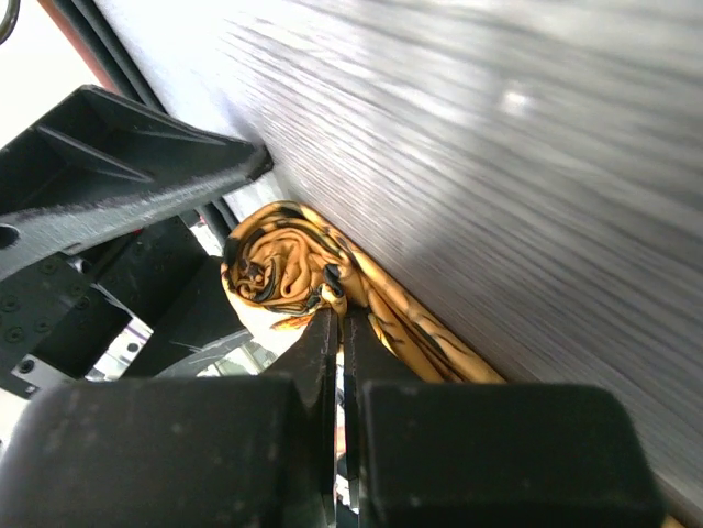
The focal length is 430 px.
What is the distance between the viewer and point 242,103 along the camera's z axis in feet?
0.428

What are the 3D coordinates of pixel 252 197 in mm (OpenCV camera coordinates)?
(-53, -35, 226)

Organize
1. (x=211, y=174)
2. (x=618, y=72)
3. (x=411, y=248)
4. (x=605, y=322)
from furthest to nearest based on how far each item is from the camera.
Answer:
(x=211, y=174)
(x=411, y=248)
(x=605, y=322)
(x=618, y=72)

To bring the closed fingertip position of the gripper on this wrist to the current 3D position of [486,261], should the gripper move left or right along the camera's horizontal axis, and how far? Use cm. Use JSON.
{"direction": "right", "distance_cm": 2.5}

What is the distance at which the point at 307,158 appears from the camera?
0.115 metres

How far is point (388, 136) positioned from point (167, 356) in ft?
0.549

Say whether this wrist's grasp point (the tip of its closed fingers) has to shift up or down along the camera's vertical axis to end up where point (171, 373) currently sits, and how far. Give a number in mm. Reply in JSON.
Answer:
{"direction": "down", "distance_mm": 33}

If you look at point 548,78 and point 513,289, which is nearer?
point 548,78

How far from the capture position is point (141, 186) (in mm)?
140

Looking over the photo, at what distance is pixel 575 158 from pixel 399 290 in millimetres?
76

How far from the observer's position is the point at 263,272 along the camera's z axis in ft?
0.460

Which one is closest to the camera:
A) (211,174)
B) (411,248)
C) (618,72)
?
(618,72)

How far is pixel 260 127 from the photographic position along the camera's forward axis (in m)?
0.130

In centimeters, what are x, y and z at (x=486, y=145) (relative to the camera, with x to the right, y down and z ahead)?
(1.7, -1.5, 5.4)

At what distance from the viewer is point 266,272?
5.50 inches

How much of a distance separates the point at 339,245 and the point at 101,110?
109 mm

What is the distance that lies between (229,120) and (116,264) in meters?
0.085

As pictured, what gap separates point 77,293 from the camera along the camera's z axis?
0.583 feet

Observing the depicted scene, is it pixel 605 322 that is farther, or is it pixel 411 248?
pixel 411 248

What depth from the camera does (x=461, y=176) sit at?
62 millimetres

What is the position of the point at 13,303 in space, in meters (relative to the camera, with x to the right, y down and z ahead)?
(-0.126, 0.015, 0.158)

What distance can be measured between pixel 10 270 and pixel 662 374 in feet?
0.557

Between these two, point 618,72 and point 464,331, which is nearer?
point 618,72

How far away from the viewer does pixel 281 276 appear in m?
0.138

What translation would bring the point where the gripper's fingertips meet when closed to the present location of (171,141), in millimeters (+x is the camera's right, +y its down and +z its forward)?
(-62, -62, 4)

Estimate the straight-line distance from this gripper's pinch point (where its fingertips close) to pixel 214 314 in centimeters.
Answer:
8.4

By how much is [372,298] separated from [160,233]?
0.131 m
